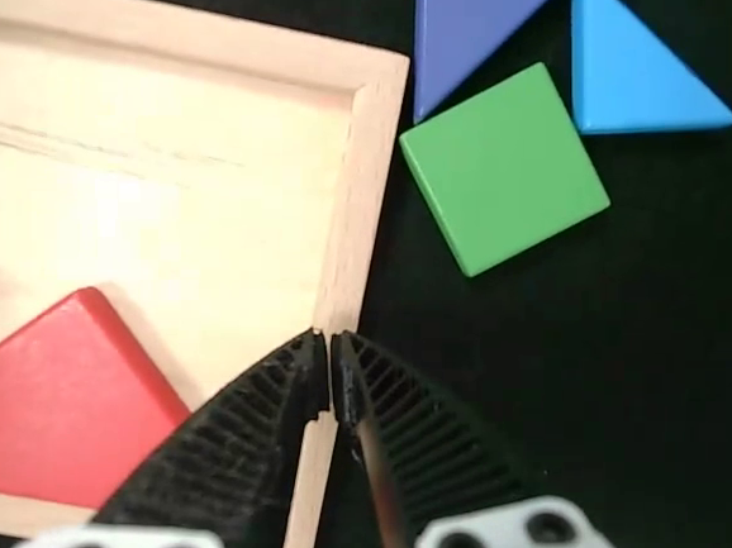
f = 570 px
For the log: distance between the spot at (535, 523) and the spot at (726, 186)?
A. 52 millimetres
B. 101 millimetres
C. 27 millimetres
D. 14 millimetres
B
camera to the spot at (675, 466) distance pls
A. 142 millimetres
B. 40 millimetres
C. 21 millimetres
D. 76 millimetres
A
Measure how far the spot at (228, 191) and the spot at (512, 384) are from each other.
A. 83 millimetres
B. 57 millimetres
A
